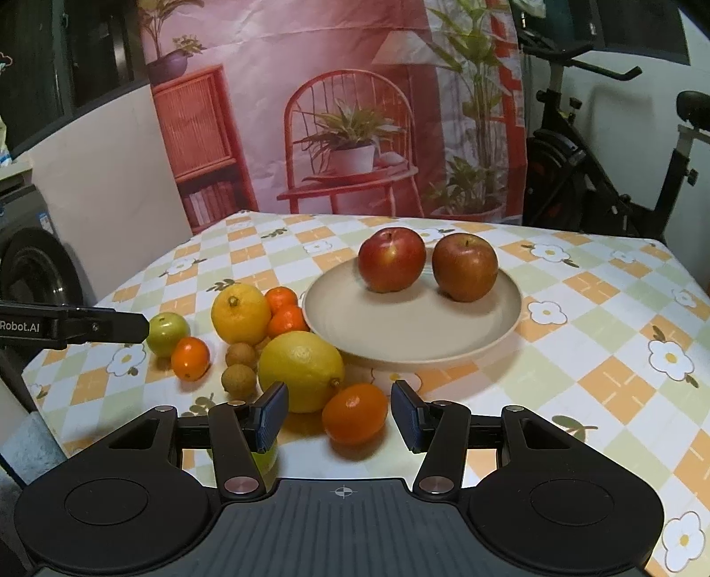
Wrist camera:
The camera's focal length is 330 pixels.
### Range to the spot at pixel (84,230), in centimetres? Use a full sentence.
Looking through the camera, the spot at pixel (84,230) is about 104.5 centimetres away.

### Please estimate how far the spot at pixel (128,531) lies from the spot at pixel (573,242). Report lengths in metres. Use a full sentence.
The distance of the spot at pixel (128,531) from the spot at pixel (573,242) is about 0.535 metres.

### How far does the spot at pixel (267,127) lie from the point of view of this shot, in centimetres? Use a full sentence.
The spot at pixel (267,127) appears at a camera distance of 83.1 centimetres.

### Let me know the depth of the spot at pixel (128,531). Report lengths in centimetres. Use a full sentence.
From where the picture was taken, the spot at pixel (128,531) is about 3.8 centimetres away.

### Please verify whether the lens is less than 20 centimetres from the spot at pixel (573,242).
no

